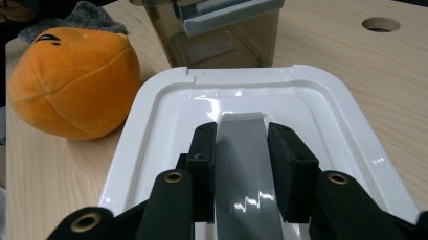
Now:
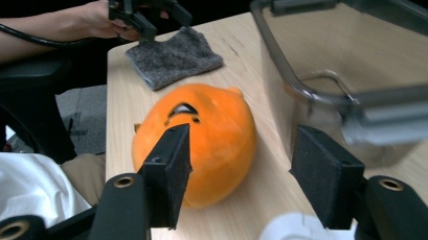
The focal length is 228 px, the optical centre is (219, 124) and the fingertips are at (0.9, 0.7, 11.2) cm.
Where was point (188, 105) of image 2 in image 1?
[50, 35]
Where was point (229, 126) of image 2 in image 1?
[95, 48]
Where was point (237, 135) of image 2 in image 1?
[103, 54]
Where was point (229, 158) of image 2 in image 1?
[95, 71]
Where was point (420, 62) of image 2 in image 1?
out of view
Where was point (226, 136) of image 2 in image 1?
[90, 54]
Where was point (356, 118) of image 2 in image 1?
[189, 9]
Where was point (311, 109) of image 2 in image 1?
[155, 9]
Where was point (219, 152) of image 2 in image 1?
[82, 67]
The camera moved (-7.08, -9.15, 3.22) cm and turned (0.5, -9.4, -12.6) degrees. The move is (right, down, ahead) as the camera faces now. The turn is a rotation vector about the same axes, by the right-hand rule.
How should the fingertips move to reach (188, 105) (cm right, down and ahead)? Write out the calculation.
In image 1: (50, 35)
Lens distortion: small
Without the rotation = (50, 35) rotated by (-0.5, 9.4, 12.6) degrees = (122, 18)
Disparity in y = 18 - 105 = -87 px
Pixels from centre = 18 - 124 = -106 px
Depth = (focal length × move down - pixels from centre × move ahead) / disparity = (228 × (-9.15) - (-106) × 3.22) / (-87) = (-2086.2 - (-341.32)) / (-87) = -1744.88 / (-87) = 20.1 cm
Right of the camera = (x - centre x) × depth / focal length = (188 - 219) × 20.1 / 228 = -2.7 cm
Down from the camera = (y - centre y) × depth / focal length = (105 - 124) × 20.1 / 228 = -1.7 cm
From the fingertips = (right, down, depth) - fingertips = (-2.7, -1.7, 20.1) - (0.9, 0.7, 11.2) = (-3.6, -2.4, 8.9) cm
Between the fingers? no
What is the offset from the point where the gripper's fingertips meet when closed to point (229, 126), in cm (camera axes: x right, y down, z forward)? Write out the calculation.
In image 1: (95, 48)
Lens distortion: small
Without the rotation = (95, 48) rotated by (-0.5, 9.4, 12.6) degrees = (157, 35)
Disparity in y = 35 - 126 = -91 px
Pixels from centre = 35 - 124 = -89 px
Depth = (focal length × move down - pixels from centre × move ahead) / disparity = (228 × (-9.15) - (-89) × 3.22) / (-91) = (-2086.2 - (-286.58)) / (-91) = -1799.62 / (-91) = 19.8 cm
Right of the camera = (x - centre x) × depth / focal length = (229 - 219) × 19.8 / 228 = 0.9 cm
Down from the camera = (y - centre y) × depth / focal length = (126 - 124) × 19.8 / 228 = 0.2 cm
From the fingertips = (right, down, depth) - fingertips = (0.9, 0.2, 19.8) - (0.9, 0.7, 11.2) = (0.0, -0.5, 8.6) cm
Between the fingers? no
